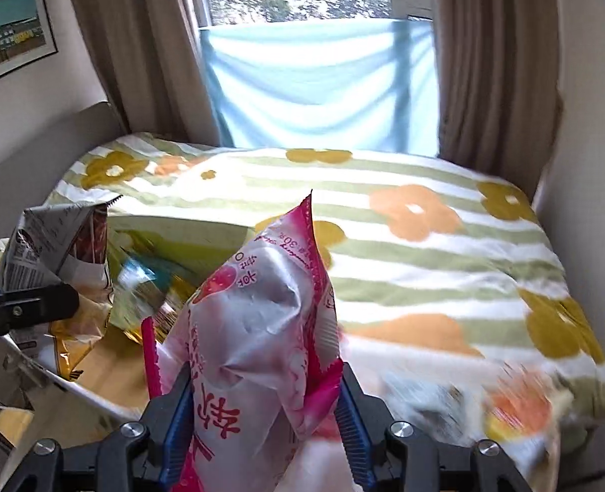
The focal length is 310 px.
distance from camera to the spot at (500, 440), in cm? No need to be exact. ~19 cm
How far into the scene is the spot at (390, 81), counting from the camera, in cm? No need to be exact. ~120 cm
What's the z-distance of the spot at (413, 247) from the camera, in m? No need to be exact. ~0.76 m
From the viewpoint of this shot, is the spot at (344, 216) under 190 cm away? Yes
